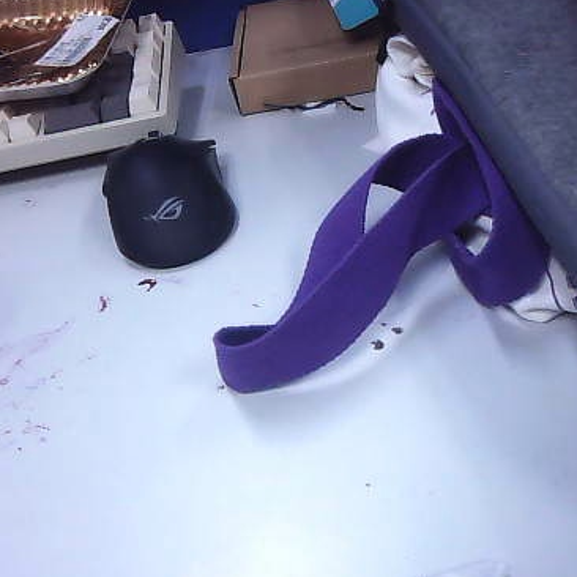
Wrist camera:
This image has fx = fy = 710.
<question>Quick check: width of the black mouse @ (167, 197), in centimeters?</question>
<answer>6.3</answer>
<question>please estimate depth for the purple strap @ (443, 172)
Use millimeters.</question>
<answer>311</answer>
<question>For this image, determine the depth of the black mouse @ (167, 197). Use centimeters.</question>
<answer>38.4</answer>
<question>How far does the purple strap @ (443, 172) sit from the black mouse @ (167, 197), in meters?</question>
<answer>0.156</answer>
